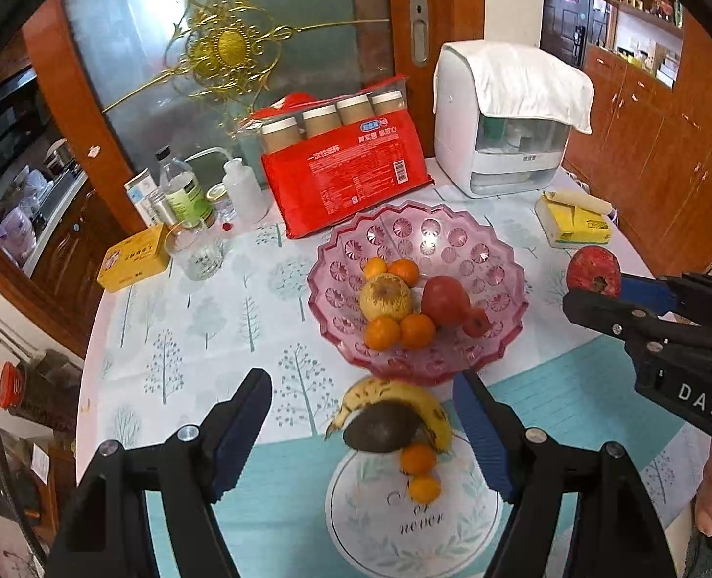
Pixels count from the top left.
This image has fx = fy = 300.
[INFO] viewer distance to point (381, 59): 473 millimeters.
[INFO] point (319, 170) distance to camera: 444 millimeters.
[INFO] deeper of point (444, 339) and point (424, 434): Point (444, 339).
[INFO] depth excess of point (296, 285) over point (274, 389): 94 millimeters.
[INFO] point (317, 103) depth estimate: 419 millimeters.
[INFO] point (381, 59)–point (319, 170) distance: 296 millimeters.
